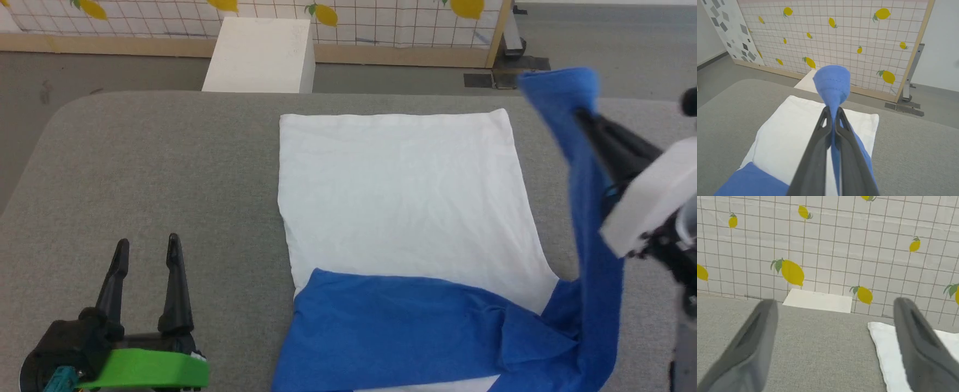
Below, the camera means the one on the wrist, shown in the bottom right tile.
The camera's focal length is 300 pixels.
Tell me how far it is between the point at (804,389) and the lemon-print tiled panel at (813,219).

Just about 69.0 centimetres.

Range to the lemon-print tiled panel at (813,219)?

Roughly 95.0 centimetres from the viewpoint.

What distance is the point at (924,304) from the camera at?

Roughly 103.6 centimetres from the viewpoint.

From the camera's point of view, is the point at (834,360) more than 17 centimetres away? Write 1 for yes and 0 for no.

1

